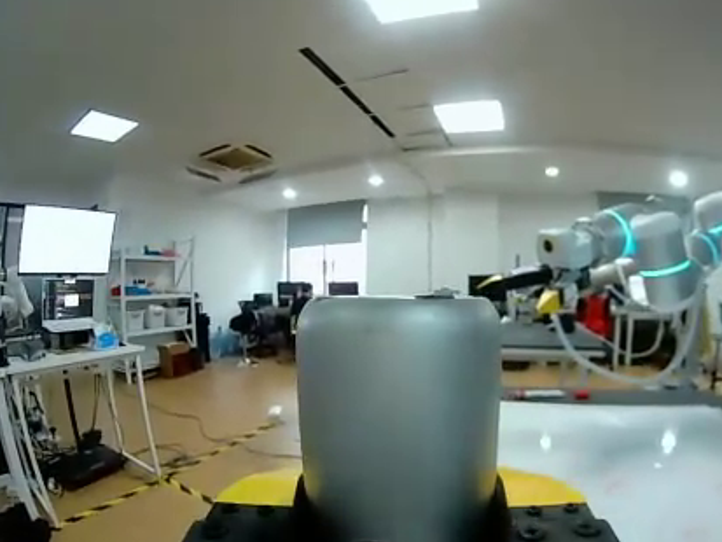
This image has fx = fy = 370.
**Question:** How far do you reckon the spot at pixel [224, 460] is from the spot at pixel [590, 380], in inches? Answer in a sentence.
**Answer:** A straight line from the spot at pixel [224, 460] to the spot at pixel [590, 380] would be 139.6 inches long.

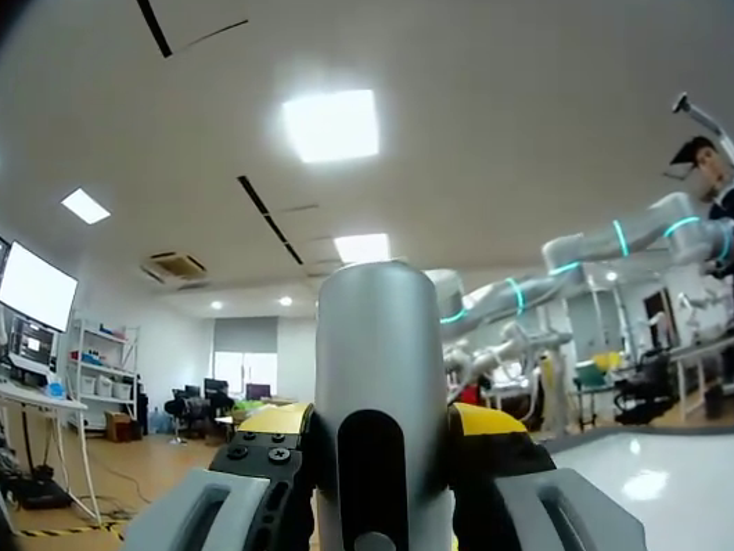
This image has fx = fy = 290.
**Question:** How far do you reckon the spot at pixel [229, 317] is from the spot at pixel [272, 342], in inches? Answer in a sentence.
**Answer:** A straight line from the spot at pixel [229, 317] to the spot at pixel [272, 342] would be 42.0 inches long.

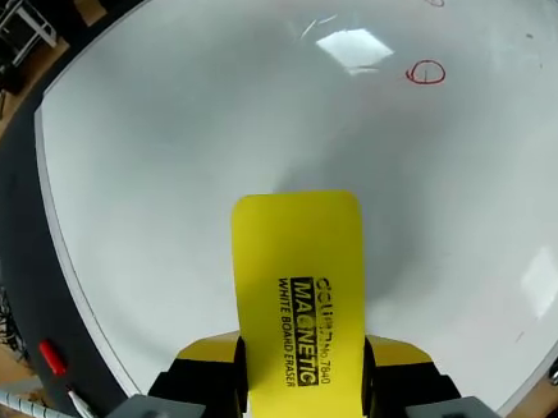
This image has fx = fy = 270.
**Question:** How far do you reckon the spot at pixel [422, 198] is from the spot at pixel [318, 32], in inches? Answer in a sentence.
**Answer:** A straight line from the spot at pixel [422, 198] to the spot at pixel [318, 32] would be 6.3 inches long.

